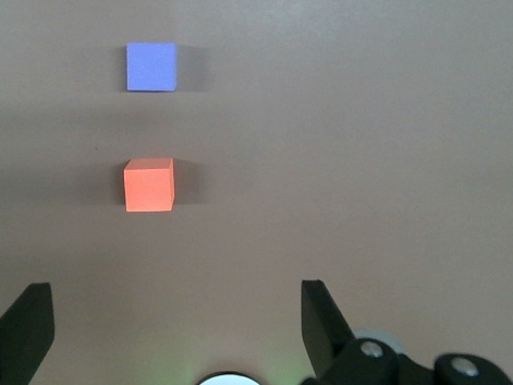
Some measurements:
Compared with the fingertips, the purple block at pixel (x=151, y=67) sits off to the side by 53mm left.
The side offset from the fingertips to the orange block at pixel (x=149, y=185) works out to 60mm left.
The fingertips would come level with the purple block at pixel (x=151, y=67) after a forward move of 386mm.
